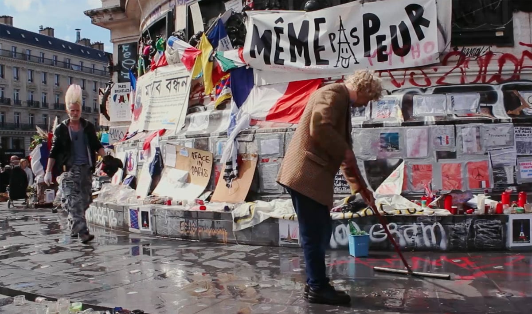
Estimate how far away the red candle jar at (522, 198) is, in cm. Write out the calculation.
Edge pixels: (523, 191), (521, 207)
Actual size ≈ 19.5 cm
Size in pixels = √((523 - 521)² + (207 - 191)²) = 16 px
Focal length ≈ 540 px
Depth = focal length × actual size / size in pixels = 540 × 19.5 / 16 = 658.1 cm
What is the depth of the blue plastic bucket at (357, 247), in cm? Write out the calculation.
Edge pixels: (359, 234), (359, 257)
Actual size ≈ 25.7 cm
Size in pixels = 257 - 234 = 23 px
Depth = focal length × actual size / size in pixels = 540 × 25.7 / 23 = 603.4 cm
